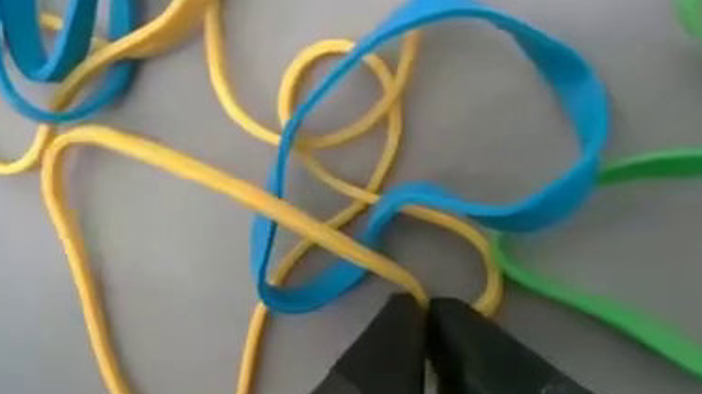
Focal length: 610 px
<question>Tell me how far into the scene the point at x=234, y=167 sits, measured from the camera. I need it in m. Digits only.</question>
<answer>0.109</answer>
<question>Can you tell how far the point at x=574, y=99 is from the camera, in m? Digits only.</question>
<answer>0.091</answer>
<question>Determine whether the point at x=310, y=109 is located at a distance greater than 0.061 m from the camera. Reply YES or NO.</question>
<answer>YES</answer>
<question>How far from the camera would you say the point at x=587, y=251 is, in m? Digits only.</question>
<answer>0.095</answer>
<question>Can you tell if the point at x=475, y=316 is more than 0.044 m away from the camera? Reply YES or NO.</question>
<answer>YES</answer>
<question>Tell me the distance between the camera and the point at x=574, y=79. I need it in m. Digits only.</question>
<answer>0.090</answer>
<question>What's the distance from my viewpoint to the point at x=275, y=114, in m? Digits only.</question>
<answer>0.105</answer>
